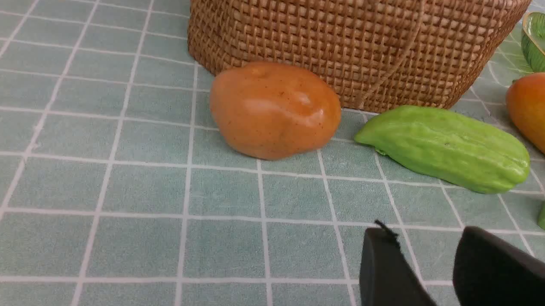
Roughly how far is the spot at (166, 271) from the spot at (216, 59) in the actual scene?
7.0 in
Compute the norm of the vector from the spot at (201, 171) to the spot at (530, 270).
7.7 in
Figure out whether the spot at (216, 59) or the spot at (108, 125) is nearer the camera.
the spot at (108, 125)
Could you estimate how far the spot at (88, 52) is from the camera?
12.5 in
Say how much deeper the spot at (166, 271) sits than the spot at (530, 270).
4.4 in
